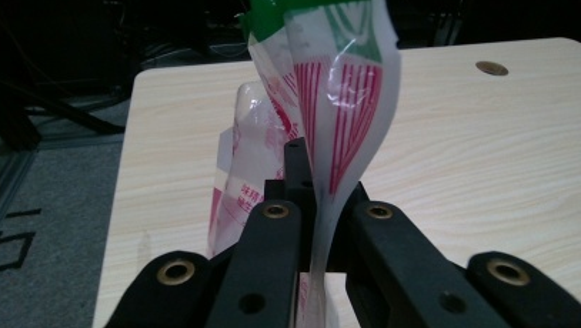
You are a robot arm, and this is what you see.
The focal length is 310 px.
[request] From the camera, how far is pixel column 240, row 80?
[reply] Around 17.2 inches
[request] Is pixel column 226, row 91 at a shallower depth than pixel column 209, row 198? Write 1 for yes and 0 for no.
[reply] 0
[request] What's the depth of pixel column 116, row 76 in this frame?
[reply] Around 52.5 inches
